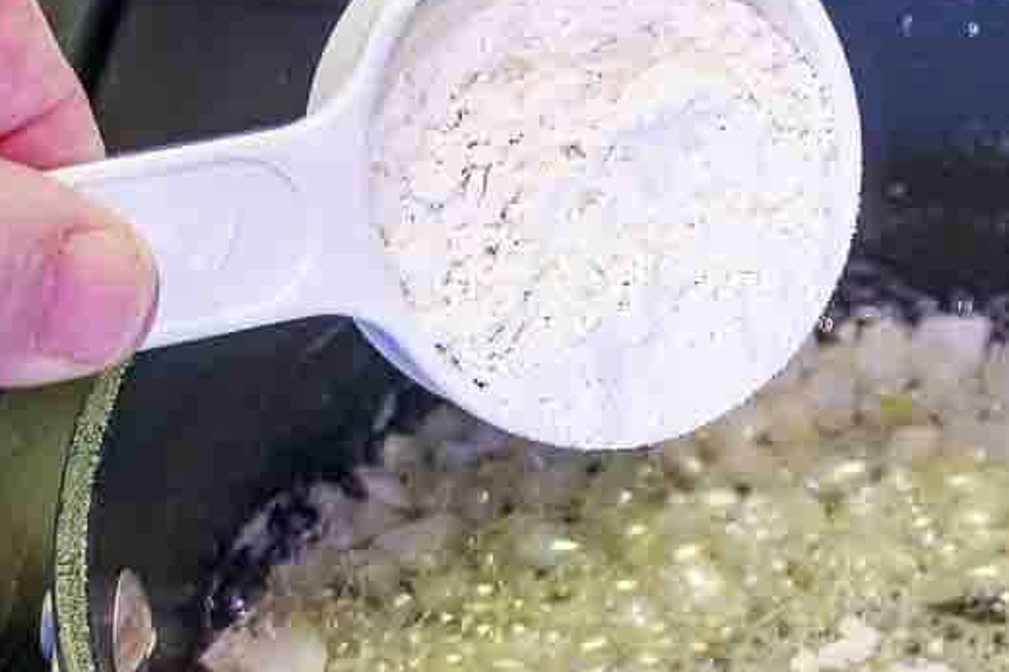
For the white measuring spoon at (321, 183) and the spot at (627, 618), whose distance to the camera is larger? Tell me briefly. The spot at (627, 618), I'd say.
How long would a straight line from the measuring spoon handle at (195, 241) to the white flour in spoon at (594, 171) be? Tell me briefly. ~5.2 centimetres
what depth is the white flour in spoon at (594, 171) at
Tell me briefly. Its depth is about 47.1 centimetres.
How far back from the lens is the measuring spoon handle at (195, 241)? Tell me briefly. That's 45.0 centimetres.
